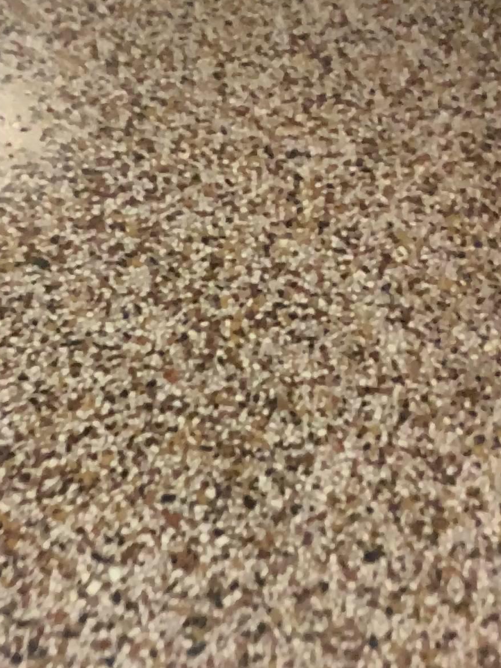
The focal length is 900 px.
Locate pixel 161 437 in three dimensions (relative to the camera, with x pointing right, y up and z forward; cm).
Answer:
(-13, -15, 133)

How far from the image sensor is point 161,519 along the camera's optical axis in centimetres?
124

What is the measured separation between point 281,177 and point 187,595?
0.86m

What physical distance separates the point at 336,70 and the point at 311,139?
9.7 inches

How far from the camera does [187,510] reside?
1256mm

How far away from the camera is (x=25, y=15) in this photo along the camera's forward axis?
195 cm

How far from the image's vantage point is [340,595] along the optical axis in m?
1.21

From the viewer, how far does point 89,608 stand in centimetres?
114

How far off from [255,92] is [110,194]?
0.44 meters

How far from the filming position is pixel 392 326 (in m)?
1.53

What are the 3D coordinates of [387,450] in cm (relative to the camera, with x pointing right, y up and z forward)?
(21, -18, 137)

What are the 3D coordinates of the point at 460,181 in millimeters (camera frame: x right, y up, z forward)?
(406, 294, 1798)

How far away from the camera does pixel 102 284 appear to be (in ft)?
4.91

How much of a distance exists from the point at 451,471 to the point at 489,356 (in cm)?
25

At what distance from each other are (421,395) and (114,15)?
1120 mm

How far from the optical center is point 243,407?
54.4 inches

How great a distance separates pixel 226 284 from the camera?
1.54 m
